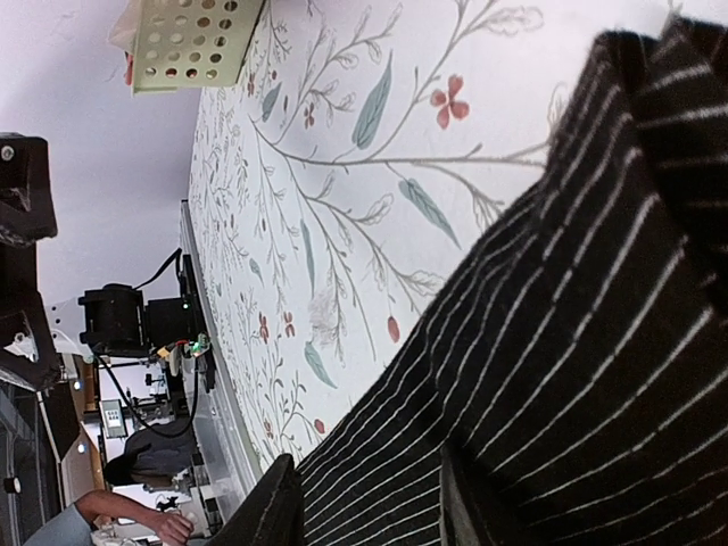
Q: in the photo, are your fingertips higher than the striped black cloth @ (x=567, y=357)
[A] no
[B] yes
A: A
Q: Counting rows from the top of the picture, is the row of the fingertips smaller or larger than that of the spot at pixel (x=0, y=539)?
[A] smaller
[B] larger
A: A
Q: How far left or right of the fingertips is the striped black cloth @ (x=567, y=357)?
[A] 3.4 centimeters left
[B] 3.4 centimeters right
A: B
